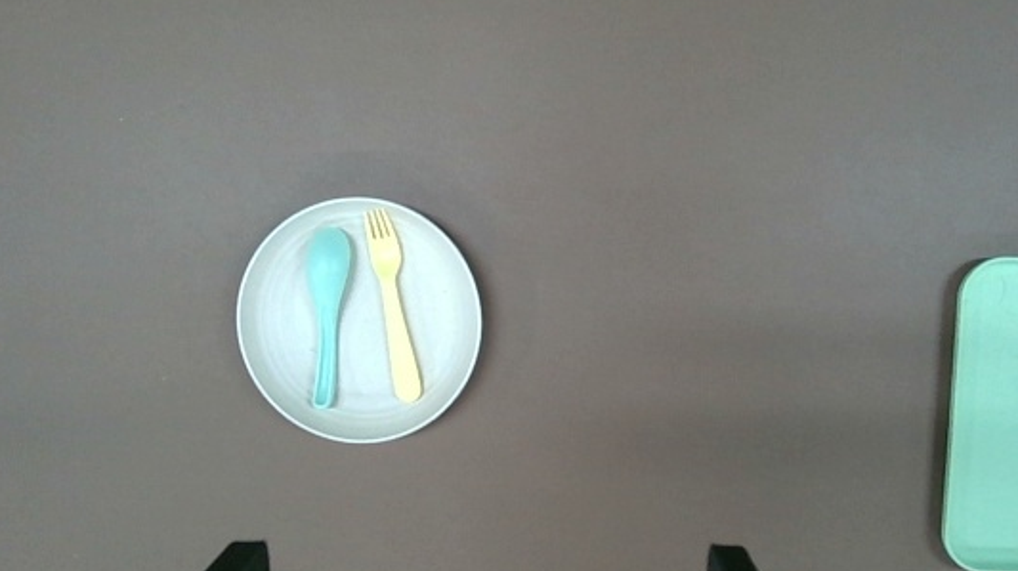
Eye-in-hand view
Find the depth of the fork located at (398, 329). (in centimetres) 61.2
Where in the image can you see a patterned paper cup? no patterned paper cup in this image
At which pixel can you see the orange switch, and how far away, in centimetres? orange switch not visible
